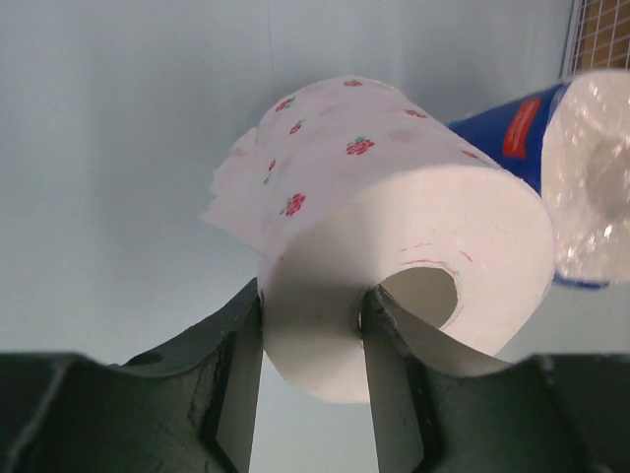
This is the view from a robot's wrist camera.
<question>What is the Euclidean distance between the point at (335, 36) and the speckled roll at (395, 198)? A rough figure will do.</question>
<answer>Estimated: 0.18 metres.</answer>
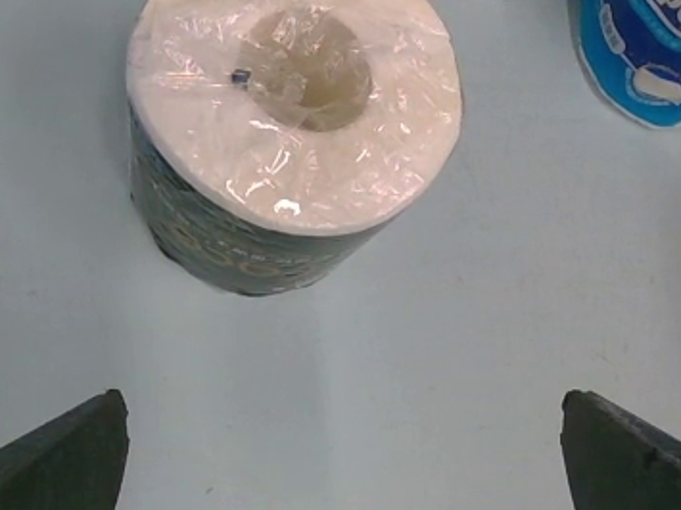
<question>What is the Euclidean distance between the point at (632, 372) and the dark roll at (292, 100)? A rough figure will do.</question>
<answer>Estimated: 0.22 metres.</answer>
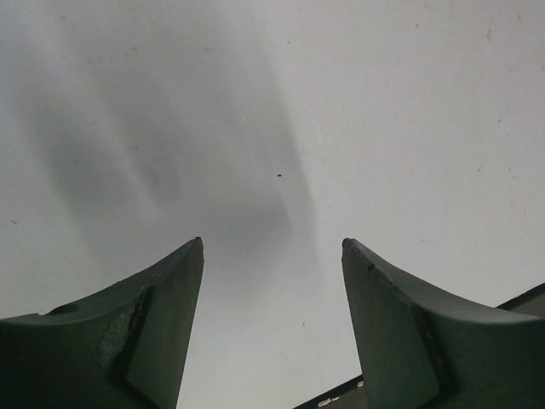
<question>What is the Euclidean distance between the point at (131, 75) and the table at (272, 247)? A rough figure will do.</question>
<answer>Estimated: 0.11 metres.</answer>
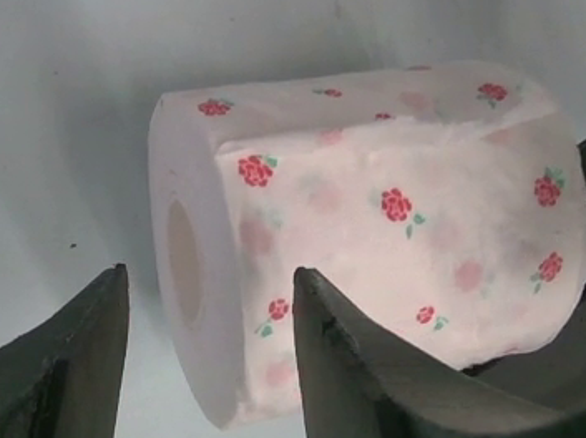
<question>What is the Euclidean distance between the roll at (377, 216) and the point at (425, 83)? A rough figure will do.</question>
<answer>Estimated: 0.05 metres.</answer>
